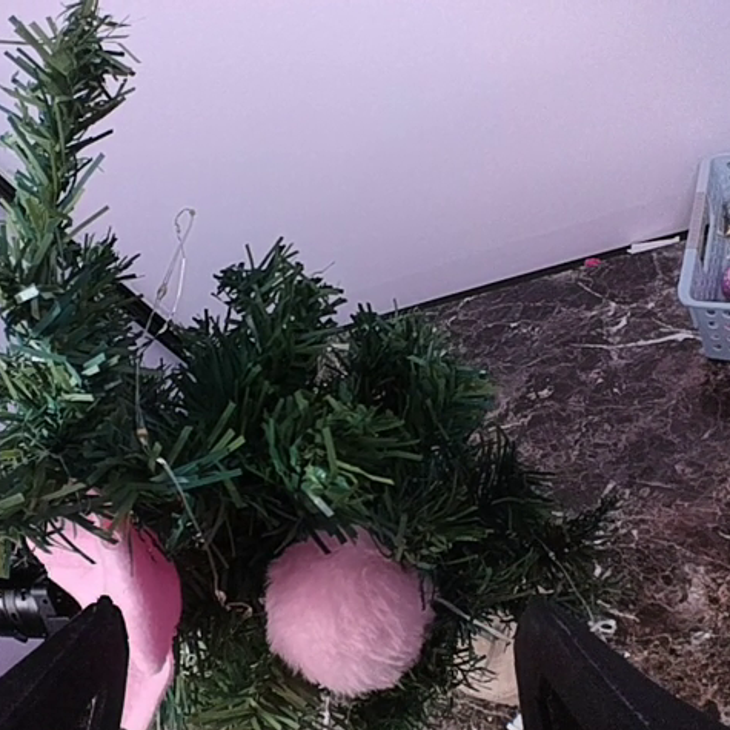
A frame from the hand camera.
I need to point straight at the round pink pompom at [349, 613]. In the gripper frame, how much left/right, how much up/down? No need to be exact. 1cm right and 3cm down
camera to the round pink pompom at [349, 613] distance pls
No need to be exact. 14cm
